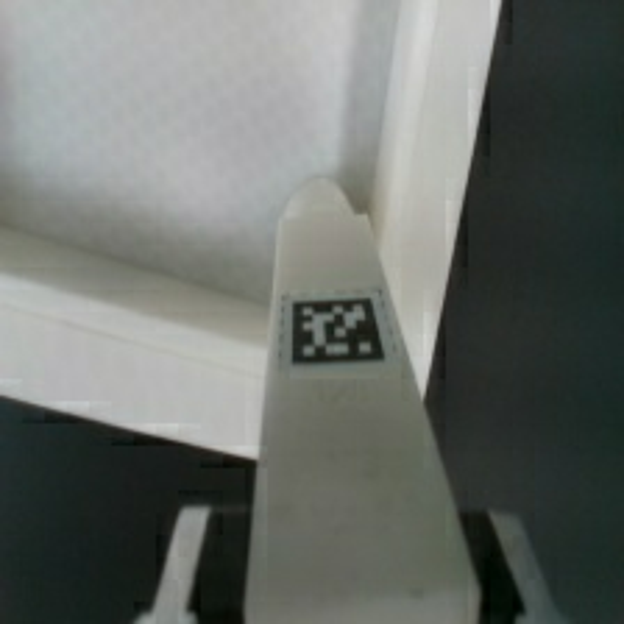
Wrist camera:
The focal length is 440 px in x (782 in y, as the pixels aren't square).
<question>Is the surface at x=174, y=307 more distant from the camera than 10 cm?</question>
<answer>Yes.</answer>
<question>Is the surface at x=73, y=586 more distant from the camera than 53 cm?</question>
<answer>No.</answer>
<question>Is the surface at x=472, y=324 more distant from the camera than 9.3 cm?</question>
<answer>Yes.</answer>
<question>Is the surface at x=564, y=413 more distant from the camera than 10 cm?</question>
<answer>Yes.</answer>
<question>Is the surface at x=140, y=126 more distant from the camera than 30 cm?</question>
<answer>No.</answer>
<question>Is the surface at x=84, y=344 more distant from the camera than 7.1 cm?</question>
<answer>Yes.</answer>
